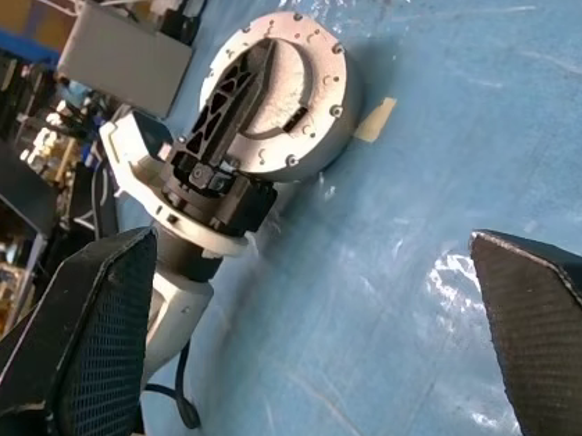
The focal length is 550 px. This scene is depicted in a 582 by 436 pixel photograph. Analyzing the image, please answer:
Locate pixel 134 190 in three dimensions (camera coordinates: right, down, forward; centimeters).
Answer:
(-8.6, -1.5, 29.8)

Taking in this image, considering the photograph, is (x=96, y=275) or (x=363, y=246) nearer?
(x=96, y=275)

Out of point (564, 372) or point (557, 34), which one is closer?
point (564, 372)

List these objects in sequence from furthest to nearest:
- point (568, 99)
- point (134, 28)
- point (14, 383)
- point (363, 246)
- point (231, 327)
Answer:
point (134, 28)
point (231, 327)
point (363, 246)
point (568, 99)
point (14, 383)

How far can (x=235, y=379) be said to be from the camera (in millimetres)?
291

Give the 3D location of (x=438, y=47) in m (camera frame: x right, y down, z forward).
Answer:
(0.064, -0.074, 0.242)

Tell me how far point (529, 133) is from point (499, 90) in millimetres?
26

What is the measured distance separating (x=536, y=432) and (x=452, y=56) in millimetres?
180

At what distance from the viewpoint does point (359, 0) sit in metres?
0.328

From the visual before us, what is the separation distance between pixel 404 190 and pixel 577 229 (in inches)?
3.16

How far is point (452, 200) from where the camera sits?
0.200 meters

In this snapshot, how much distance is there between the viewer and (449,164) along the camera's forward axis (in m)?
0.208

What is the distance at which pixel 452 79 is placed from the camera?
225 millimetres

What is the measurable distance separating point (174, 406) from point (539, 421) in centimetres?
30.2

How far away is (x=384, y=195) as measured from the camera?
238 millimetres

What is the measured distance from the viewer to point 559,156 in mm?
168

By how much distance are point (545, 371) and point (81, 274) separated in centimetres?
6.8

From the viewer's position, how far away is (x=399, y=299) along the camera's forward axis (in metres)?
0.205

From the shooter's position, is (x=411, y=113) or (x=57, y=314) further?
(x=411, y=113)

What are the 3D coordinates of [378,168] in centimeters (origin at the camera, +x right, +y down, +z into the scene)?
(3.9, -2.2, 24.8)

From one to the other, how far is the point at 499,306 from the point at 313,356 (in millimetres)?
152

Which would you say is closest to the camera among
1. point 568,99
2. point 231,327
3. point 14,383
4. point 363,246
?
point 14,383

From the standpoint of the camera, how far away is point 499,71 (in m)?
0.203
